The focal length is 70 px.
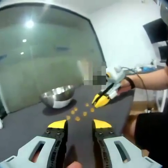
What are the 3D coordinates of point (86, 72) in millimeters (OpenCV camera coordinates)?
(41, -171, 1144)

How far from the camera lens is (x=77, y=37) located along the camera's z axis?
41.37 inches

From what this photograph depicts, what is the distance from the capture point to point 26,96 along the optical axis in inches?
21.23

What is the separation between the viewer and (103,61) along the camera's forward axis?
152.7cm

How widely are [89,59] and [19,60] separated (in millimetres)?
1035

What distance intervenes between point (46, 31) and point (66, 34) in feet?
1.082

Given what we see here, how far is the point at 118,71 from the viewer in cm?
27.5

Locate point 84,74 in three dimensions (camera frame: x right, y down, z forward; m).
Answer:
(0.014, -0.140, 1.118)

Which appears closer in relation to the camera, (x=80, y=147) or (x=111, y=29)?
(x=80, y=147)

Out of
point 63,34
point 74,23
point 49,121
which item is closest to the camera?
point 49,121

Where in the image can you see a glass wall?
[35, 63]

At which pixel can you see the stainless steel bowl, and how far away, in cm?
[58,96], 30.2 cm

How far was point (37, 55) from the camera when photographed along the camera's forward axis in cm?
62.6

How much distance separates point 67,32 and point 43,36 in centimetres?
41.3

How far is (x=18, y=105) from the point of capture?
18.62 inches

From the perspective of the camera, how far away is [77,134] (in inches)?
6.36

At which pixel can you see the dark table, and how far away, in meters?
(28, 129), 0.186 meters

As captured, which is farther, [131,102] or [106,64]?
[106,64]

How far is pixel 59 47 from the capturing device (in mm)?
826

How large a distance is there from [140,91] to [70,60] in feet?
4.704
